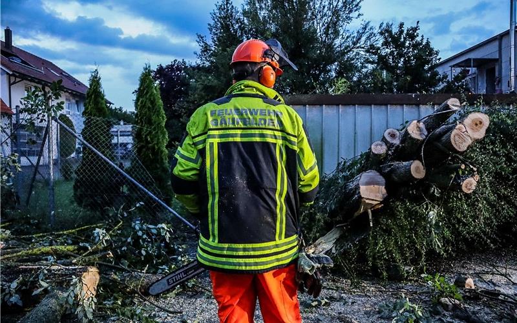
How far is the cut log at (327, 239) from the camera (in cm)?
434.4
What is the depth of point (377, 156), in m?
4.367
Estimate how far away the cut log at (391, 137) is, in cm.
441.8
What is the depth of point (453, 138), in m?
3.814
